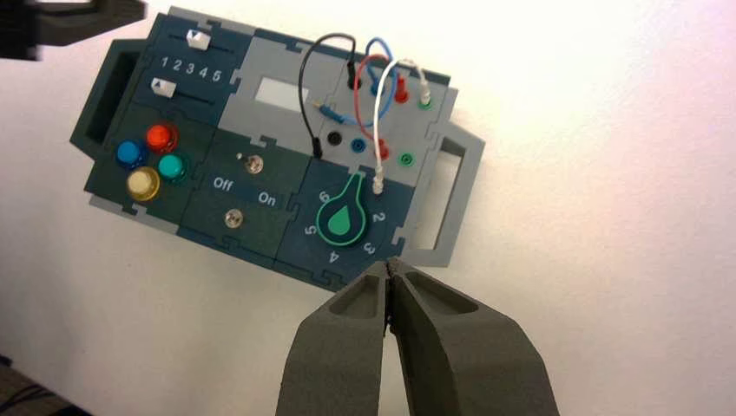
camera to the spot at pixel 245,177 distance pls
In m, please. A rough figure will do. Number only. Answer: 0.34
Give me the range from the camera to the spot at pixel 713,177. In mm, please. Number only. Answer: 379
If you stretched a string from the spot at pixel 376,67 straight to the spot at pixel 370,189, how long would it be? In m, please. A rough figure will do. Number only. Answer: 0.12
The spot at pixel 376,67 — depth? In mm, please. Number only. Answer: 346
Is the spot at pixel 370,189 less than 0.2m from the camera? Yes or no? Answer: no
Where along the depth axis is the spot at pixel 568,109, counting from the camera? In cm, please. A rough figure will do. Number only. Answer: 41
